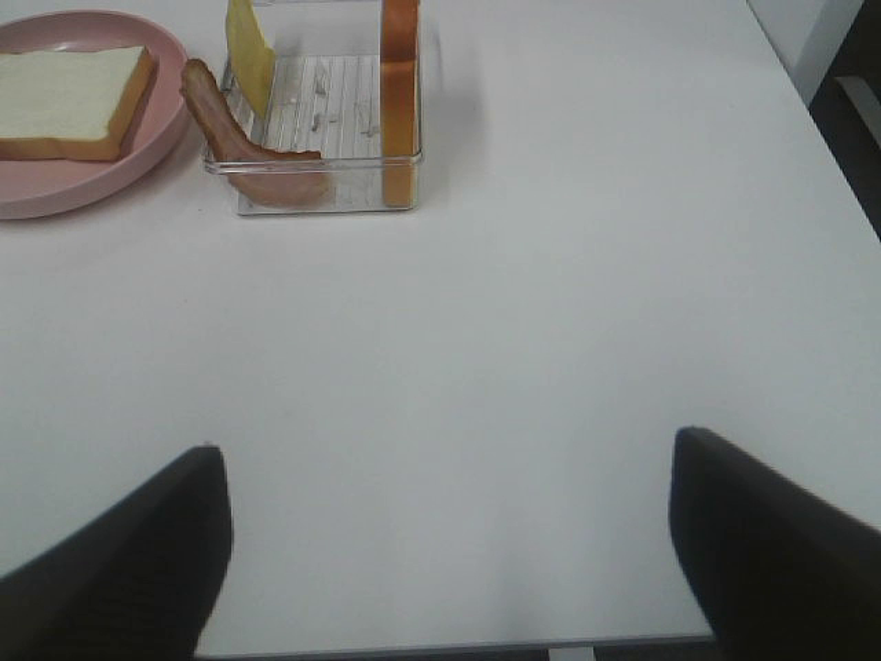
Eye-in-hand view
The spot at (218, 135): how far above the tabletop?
It's 53 millimeters up.
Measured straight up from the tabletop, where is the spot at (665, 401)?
It's 0 millimeters up.
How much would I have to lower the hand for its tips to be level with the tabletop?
I'd estimate 220 millimeters.
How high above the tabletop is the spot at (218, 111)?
It's 59 millimeters up.
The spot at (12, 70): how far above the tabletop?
Its height is 26 millimeters.
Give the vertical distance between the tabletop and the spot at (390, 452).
Its height is 0 millimeters.
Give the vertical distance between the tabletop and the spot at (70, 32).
It's 17 millimeters up.
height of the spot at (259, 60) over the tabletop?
It's 20 millimeters up.
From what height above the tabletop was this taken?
The camera is at 337 millimeters.
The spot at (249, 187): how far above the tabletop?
It's 25 millimeters up.
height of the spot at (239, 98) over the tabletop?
It's 30 millimeters up.
